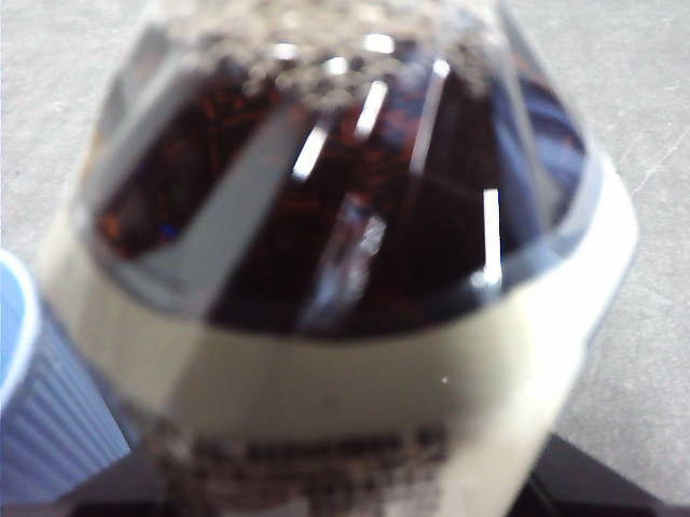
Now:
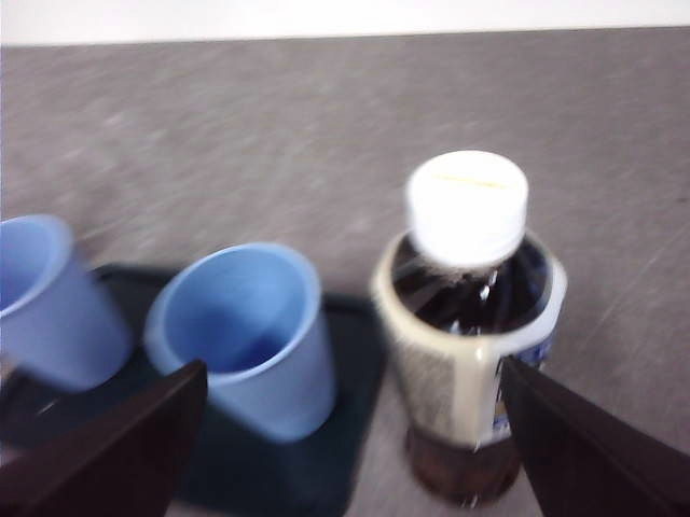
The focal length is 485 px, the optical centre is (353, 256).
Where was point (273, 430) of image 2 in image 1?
out of view
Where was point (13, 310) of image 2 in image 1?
out of view
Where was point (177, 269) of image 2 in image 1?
out of view
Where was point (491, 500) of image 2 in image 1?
out of view
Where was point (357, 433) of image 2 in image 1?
out of view
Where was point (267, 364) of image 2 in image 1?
out of view
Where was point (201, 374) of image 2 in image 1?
on the gripper
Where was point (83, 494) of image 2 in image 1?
on the gripper
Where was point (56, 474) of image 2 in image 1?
on the gripper
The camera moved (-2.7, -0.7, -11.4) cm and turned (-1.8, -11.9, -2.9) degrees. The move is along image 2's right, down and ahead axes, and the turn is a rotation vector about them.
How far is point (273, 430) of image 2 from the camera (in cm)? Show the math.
In image 1: out of view, so can't triangulate
Estimated depth ≈ 28.0 cm
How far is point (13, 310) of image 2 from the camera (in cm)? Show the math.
In image 1: out of view, so can't triangulate
Estimated depth ≈ 26.0 cm
